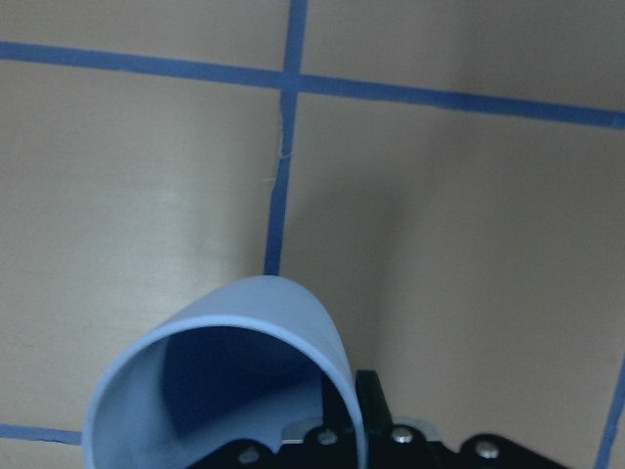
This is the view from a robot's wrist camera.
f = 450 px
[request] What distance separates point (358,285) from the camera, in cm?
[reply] 28.5
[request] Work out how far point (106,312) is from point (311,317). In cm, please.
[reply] 17.0
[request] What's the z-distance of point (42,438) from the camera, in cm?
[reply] 30.1
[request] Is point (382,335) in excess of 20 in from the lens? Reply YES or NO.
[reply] NO
